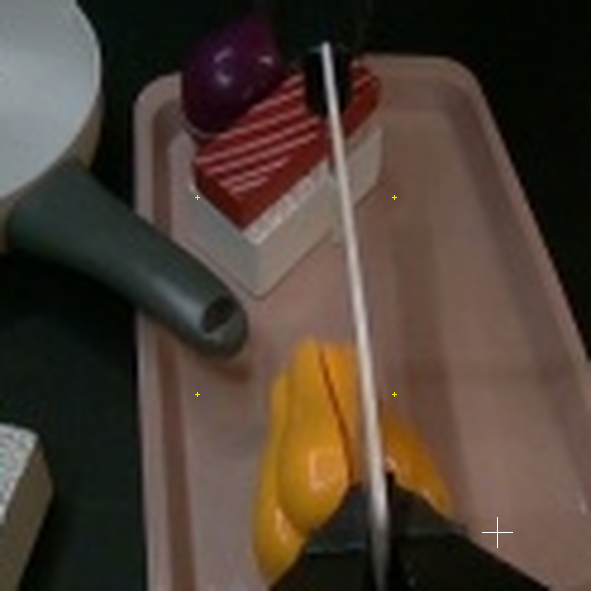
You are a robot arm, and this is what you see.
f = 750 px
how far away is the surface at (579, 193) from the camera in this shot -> Approximately 12.8 inches.
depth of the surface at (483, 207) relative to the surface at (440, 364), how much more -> Approximately 1.7 inches.
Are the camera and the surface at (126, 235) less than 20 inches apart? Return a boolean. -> True
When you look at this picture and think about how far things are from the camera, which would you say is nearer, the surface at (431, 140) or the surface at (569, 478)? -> The surface at (569, 478).
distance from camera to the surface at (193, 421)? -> Approximately 10.1 inches.
